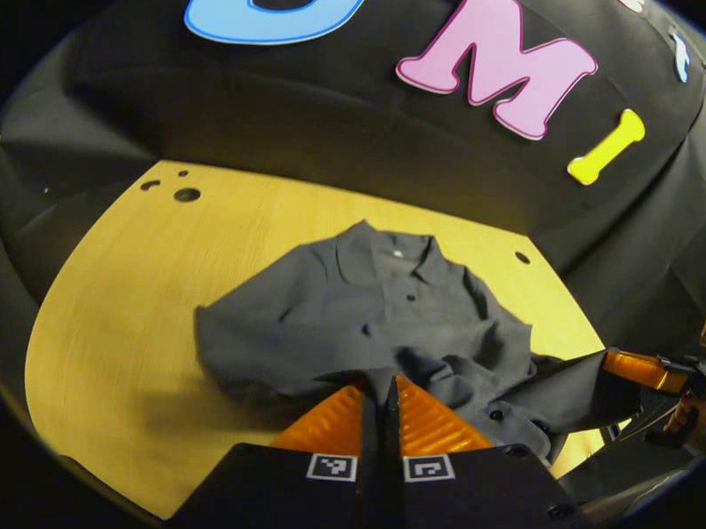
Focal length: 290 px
What's the camera's distance to point (274,139)? Measure in cm. Reply in plain English.
Depth: 48.0 cm.
Work out whether point (420,275) or point (483,239) is the more distant one. Reply in plain English.
I'd go with point (483,239).
whether point (166,351) is farther from the viewer than point (548,197)
True or false?
False.
Along the viewing direction, how far away is point (255,314)? Measure in cm. Reply in plain English.
Maybe 33.2 cm.
what depth is point (167,334) at
Measure in cm. Reply in plain English.
Point (167,334) sits about 28.2 cm away.
